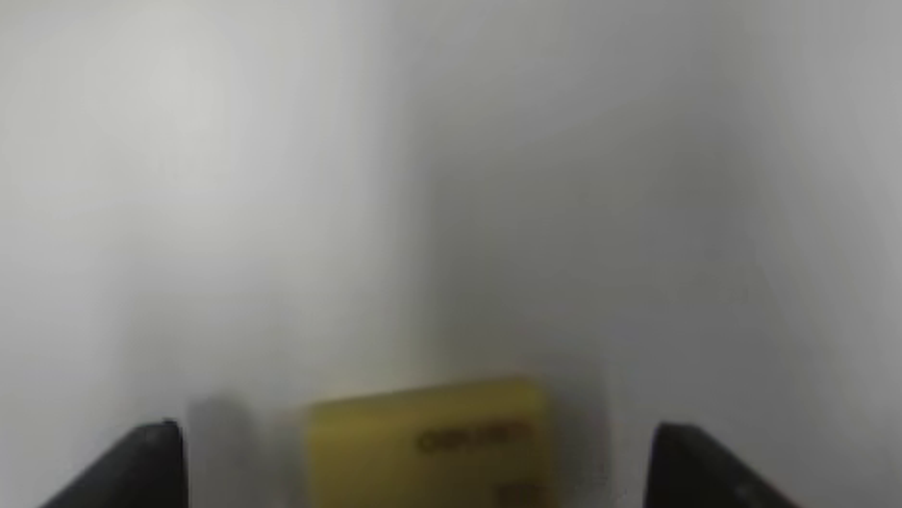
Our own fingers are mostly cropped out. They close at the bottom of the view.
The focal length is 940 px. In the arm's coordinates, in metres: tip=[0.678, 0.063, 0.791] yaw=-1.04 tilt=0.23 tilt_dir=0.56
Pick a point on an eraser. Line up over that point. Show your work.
Eraser: pixel (435, 472)
Going straight down, the gripper lands at: (409, 479)
Gap right in the picture ≈ 0.004 m
Gap up in the picture ≈ 0.001 m
Picture right, in the arm's axes = (cos(yaw), sin(yaw)) = (cos(-1.04), sin(-1.04)) = (0.506, -0.862)
Picture up, in the arm's axes = (-sin(yaw), cos(yaw)) = (0.862, 0.506)
Move = gap right × picture right + gap up × picture up = 0.004 × (0.506, -0.862) + 0.001 × (0.862, 0.506) = (0.003, -0.003) m
New position = tip + move = (0.678, 0.063) + (0.003, -0.003) = (0.681, 0.060) m
Distance to move = √(0.003² + (-0.003)²) = 0.004 m
Lined up already (within 0.02 m)? 0.004 < 0.02, so yes
